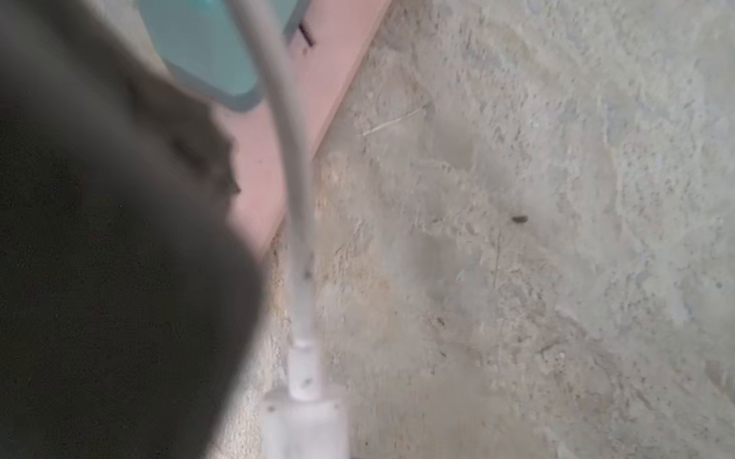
Farther one, point (628, 57) or point (385, 328)? Point (628, 57).
From where this photo was taken, how far away is point (413, 151)? No need to be exact. 17 cm.
Tell me how far it is between point (712, 368) and point (385, 328). No need to be exact. 11 cm.
At what distance from the camera does point (712, 368) appear? No need to be exact. 18 cm.
how far apart point (395, 107) and point (425, 31)
No need to be exact. 3 cm.
